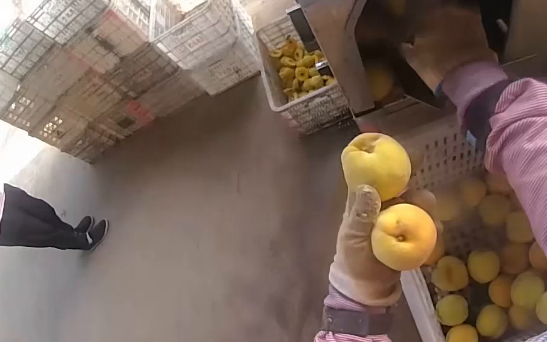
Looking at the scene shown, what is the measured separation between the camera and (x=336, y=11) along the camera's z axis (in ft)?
0.951

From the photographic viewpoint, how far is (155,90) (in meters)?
2.017

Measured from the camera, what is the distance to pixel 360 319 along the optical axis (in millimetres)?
322

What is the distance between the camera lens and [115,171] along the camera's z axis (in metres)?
2.336

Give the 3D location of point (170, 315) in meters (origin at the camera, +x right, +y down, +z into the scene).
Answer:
(-0.547, 0.701, 1.734)

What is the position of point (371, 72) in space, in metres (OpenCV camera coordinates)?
(0.119, -0.126, 0.447)

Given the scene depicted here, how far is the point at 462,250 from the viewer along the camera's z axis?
0.642 meters

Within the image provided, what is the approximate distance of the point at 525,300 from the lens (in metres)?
0.480

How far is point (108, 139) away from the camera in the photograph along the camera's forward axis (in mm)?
2349

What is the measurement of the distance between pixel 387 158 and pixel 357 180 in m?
0.032

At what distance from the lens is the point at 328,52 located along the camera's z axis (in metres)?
0.335

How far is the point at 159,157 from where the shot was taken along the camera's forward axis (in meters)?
2.167

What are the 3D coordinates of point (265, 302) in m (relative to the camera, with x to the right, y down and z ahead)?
(-0.047, 0.543, 1.496)
